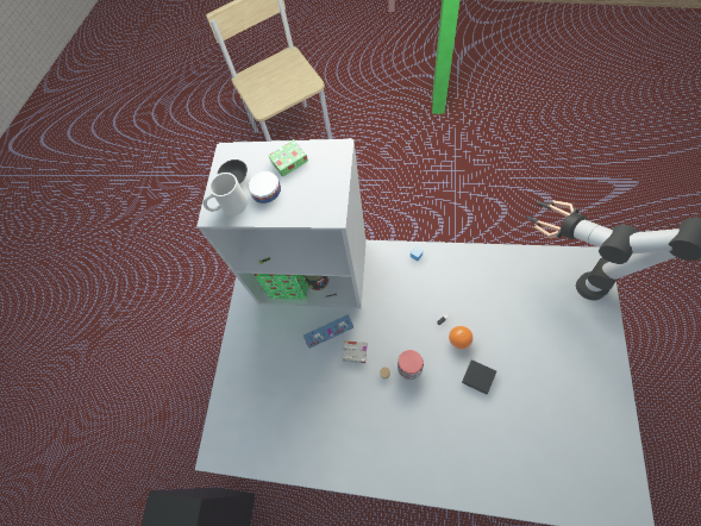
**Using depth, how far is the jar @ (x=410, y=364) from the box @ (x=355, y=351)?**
It comes to 0.21 meters.

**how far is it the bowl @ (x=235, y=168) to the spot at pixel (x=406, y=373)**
The distance is about 0.84 meters.

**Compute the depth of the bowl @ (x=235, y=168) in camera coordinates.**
1.24 meters.

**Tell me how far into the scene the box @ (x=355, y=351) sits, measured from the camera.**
Depth: 1.56 meters.

